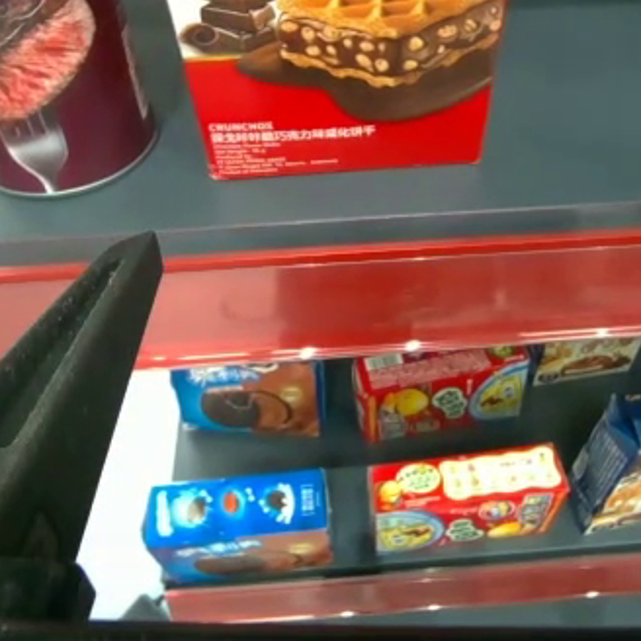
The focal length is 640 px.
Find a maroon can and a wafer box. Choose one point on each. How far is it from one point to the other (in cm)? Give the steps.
Maroon can: at (2, 6), depth ≈ 17.5 cm
Wafer box: at (339, 32), depth ≈ 18.3 cm
Offset across the image ≈ 9.3 cm
Depth offset = 18.3 - 17.5 = 0.8 cm
Straight-line distance = sqrt(offset across the image^2 + depth offset^2) = sqrt(9.3^2 + 0.8^2) = 9.3 cm
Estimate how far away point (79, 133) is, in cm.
20.8
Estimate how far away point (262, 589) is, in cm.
50.2
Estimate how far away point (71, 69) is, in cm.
19.4
